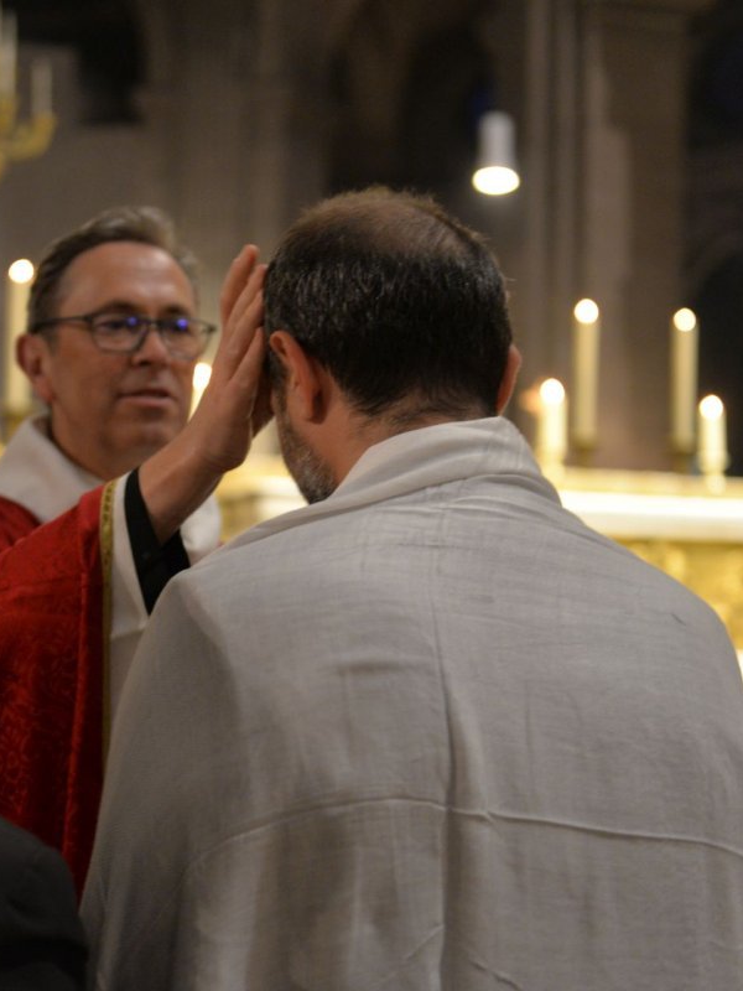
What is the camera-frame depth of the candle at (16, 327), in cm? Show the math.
Edges: (20, 258), (15, 418)
Actual size across the line of sight ≈ 37.6 cm
Size in the image = √((20 − 15)² + (418 − 258)²) = 160 px
Focal length ≈ 1800 px
Distance from the camera = focal length × actual size / size in the image = 1800 × 37.6 / 160 = 423.0 cm
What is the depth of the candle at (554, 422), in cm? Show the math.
Edges: (552, 377), (551, 467)
Actual size across the line of sight ≈ 28.2 cm
Size in the image = √((552 − 551)² + (467 − 377)²) = 90 px
Distance from the camera = focal length × actual size / size in the image = 1800 × 28.2 / 90 = 564.0 cm
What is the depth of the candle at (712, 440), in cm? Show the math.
Edges: (713, 394), (712, 477)
Actual size across the line of sight ≈ 27.8 cm
Size in the image = √((713 − 712)² + (477 − 394)²) = 83 px
Distance from the camera = focal length × actual size / size in the image = 1800 × 27.8 / 83 = 602.9 cm
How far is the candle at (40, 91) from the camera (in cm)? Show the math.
Edges: (42, 59), (42, 116)
Actual size across the line of sight ≈ 34.5 cm
Size in the image = 116 − 59 = 57 px
Distance from the camera = focal length × actual size / size in the image = 1800 × 34.5 / 57 = 1089.5 cm
